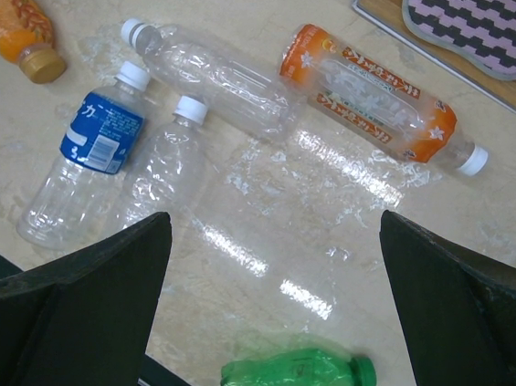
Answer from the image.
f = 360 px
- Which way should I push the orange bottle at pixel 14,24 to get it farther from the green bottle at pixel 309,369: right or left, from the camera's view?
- left
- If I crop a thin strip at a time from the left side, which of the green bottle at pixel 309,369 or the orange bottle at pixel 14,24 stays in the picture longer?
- the green bottle
